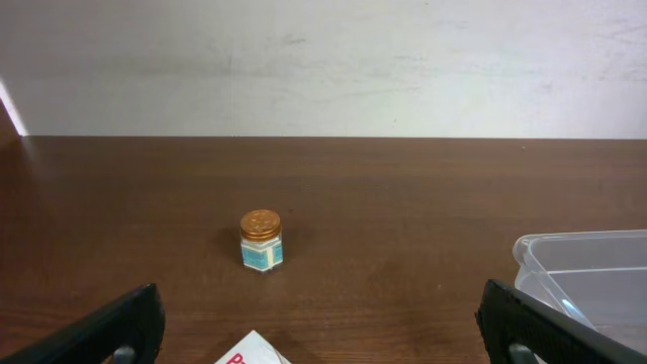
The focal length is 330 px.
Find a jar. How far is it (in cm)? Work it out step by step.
Pixel: (261, 247)
Opposite edges: (260, 209), (262, 271)
Apparent size = √((262 − 260)² + (271 − 209)²) = 62 px
True size ≈ 6.0 cm
Distance from the camera = focal length × true size / apparent size = 330 × 6.0 / 62 = 31.9 cm
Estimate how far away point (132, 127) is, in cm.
61.4
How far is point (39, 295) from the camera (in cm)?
29.8
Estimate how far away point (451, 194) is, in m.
0.456
